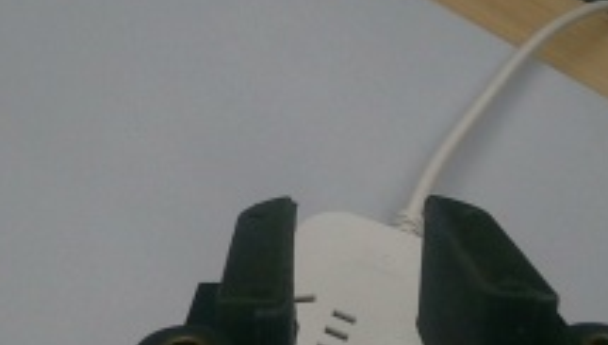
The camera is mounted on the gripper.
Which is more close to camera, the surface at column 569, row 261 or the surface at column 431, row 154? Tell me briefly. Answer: The surface at column 569, row 261 is nearer.
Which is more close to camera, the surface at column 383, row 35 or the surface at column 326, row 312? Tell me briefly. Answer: The surface at column 326, row 312 is nearer.
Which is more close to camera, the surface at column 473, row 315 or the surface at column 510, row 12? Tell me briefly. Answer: The surface at column 473, row 315 is nearer.
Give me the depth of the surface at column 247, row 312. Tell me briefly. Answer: Roughly 72 millimeters.
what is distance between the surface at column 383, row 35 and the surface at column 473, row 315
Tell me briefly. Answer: My estimate is 283 millimeters.
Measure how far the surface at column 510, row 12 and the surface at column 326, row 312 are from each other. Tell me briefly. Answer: It comes to 264 millimeters.
